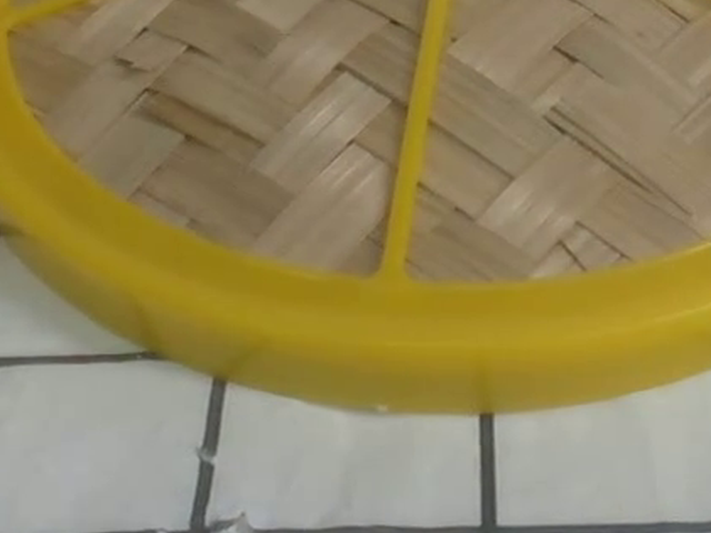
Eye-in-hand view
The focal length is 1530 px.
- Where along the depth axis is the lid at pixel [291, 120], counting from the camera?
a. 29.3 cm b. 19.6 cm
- a
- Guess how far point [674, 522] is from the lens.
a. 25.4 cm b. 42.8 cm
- a
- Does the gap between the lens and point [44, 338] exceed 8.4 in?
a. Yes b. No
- a
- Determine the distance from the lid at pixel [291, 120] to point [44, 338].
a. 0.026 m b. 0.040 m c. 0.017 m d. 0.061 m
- d
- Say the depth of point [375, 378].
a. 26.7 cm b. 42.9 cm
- a
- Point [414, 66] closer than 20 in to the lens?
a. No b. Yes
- b
